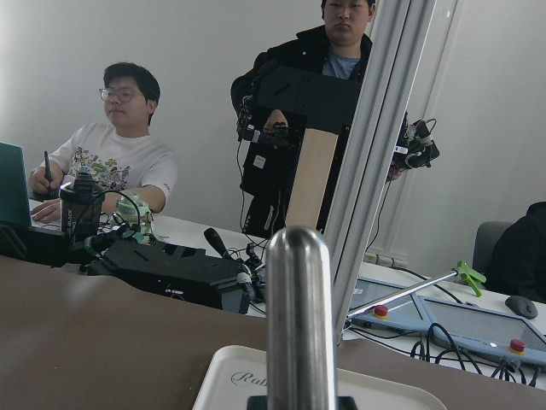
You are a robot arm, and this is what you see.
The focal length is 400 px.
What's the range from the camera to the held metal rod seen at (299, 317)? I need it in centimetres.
11 cm
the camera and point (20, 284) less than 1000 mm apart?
yes
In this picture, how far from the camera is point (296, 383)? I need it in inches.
4 in
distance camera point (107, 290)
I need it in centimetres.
62 cm
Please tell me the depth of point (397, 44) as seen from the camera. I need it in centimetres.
51 cm
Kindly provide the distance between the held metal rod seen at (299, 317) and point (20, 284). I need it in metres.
0.63 m
